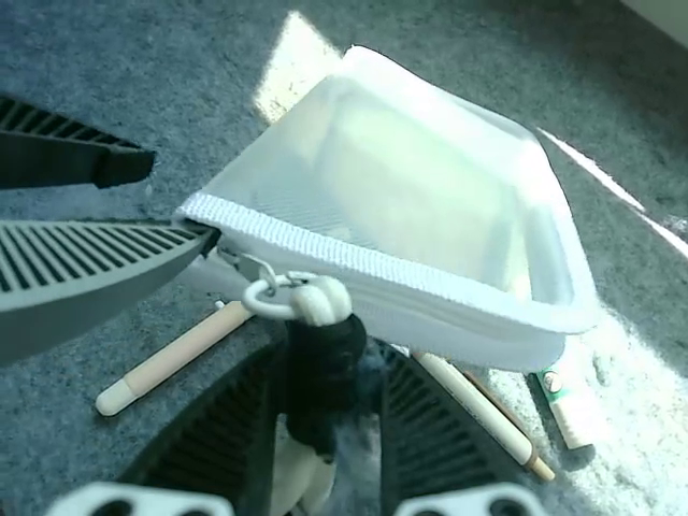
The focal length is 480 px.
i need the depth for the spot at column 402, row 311 Looks like 0.14 m.
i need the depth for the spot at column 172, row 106 Looks like 0.30 m.
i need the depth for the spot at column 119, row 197 Looks like 0.26 m.
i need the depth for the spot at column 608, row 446 Looks like 0.23 m.
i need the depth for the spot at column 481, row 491 Looks like 0.08 m.
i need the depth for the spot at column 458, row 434 Looks like 0.09 m.
